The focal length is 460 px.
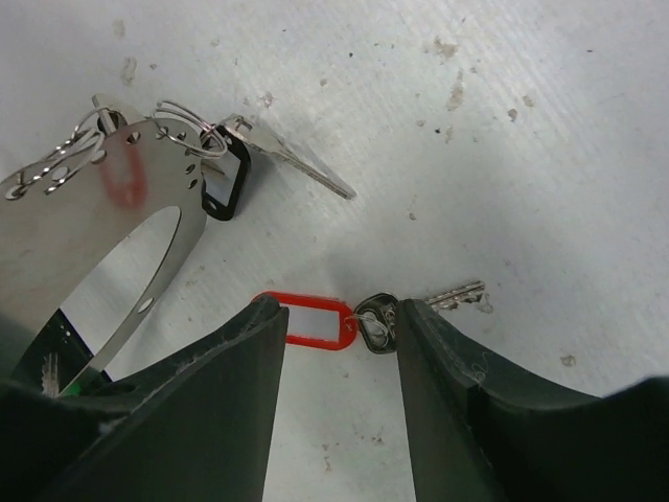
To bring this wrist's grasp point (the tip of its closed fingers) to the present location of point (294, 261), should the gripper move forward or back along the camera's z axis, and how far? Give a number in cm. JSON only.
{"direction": "forward", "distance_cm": 4.1}

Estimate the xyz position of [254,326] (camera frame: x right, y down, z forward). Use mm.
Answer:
(-19, 18, 111)

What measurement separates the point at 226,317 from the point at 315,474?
0.085 m

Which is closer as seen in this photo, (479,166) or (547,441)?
(547,441)

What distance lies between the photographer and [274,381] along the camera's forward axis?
0.127m

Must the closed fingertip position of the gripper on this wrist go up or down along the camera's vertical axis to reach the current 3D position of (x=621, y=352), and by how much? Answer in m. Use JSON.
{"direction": "down", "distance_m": 0.020}

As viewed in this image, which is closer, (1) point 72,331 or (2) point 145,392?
(2) point 145,392

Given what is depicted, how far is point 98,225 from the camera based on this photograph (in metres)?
0.132

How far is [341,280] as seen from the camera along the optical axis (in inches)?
7.35

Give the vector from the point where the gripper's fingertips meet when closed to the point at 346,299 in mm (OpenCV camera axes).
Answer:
(4, 2, 39)

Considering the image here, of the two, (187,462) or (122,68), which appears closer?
(187,462)

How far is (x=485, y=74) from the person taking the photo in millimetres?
155

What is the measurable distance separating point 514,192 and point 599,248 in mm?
36

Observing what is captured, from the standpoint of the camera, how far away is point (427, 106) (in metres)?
0.162

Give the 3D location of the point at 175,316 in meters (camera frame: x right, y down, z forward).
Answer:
(-0.074, 0.030, 0.213)

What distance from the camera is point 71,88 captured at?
0.199m

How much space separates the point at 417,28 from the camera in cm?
15.7

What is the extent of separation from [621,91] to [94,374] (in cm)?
25.9

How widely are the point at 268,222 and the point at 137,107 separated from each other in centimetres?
7.4

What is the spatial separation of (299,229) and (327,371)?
0.064 metres

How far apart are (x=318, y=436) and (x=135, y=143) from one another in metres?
0.149

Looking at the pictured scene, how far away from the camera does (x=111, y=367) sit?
23.1cm

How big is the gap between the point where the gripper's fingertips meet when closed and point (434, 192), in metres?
0.057

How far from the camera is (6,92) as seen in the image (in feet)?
0.683

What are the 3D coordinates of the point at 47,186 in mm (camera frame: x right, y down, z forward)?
(-67, -15, 107)

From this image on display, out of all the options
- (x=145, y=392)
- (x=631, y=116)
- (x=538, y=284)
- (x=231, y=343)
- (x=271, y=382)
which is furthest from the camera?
(x=538, y=284)

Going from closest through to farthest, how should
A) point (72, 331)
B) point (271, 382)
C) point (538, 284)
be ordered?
point (271, 382), point (538, 284), point (72, 331)
